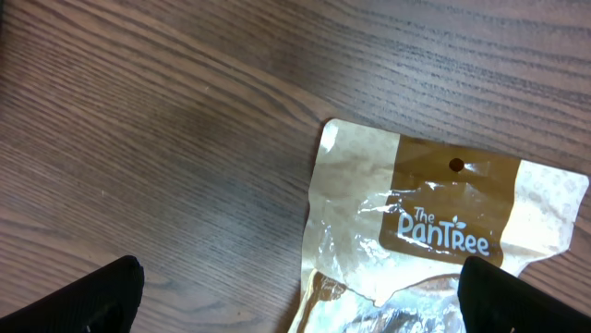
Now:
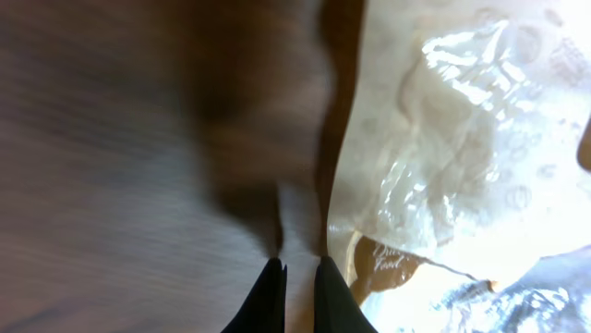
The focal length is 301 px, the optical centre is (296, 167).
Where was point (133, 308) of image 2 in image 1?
[251, 309]
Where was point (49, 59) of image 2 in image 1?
[253, 201]
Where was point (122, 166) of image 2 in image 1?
[267, 241]
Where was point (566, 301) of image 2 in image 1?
out of view
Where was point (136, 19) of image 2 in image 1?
[286, 191]
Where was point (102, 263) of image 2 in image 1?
[245, 282]
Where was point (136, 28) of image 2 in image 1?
[286, 194]
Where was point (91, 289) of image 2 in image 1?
[236, 295]
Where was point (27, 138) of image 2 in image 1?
[236, 226]
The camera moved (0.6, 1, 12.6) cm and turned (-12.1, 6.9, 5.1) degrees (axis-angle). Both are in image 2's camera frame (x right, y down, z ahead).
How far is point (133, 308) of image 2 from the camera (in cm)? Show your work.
In image 1: (251, 309)
Lens distortion: small
With the camera's turn undone = (251, 309) rotated by (12.1, -6.9, -5.1) degrees = (227, 244)
Shift in x = 227 - 133 = 94 px
Pixels from centre = 227 - 296 = -69 px
Depth = (focal length * move right - pixels from centre * move ahead) / shift = (301 * 0.6 - (-69) * 12.6) / 94 = (180.6 - (-869.4)) / 94 = 1050 / 94 = 11.2 cm
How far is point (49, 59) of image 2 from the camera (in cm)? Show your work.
In image 1: (253, 201)
Lens distortion: small
With the camera's turn undone = (253, 201) rotated by (12.1, -6.9, -5.1) degrees = (216, 143)
Shift in x = 216 - 49 = 167 px
Pixels from centre = 216 - 296 = -80 px
Depth = (focal length * move right - pixels from centre * move ahead) / shift = (301 * 0.6 - (-80) * 12.6) / 167 = (180.6 - (-1008)) / 167 = 1188.6 / 167 = 7.1 cm
